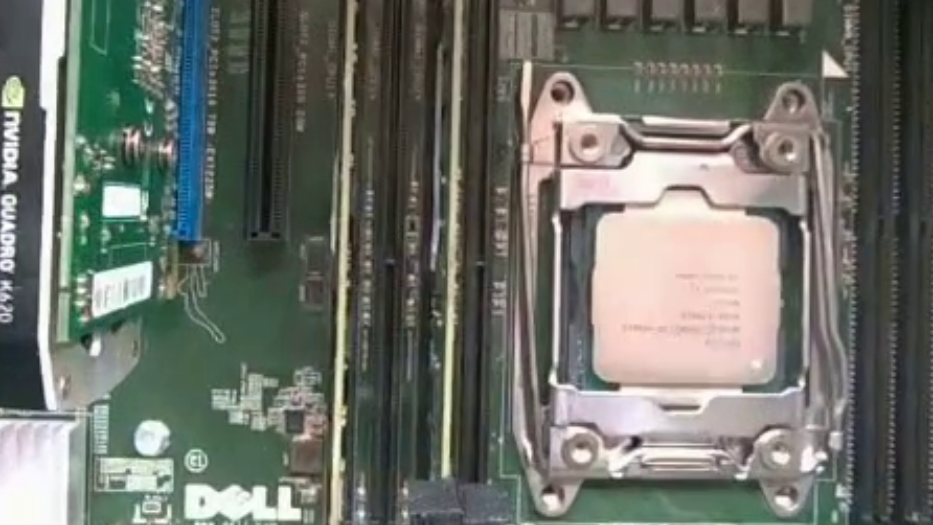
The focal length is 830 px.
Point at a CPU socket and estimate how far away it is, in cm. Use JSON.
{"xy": [685, 295], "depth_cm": 18.9}
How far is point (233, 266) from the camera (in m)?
0.19
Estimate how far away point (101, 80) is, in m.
0.13
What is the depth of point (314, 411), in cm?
19.2
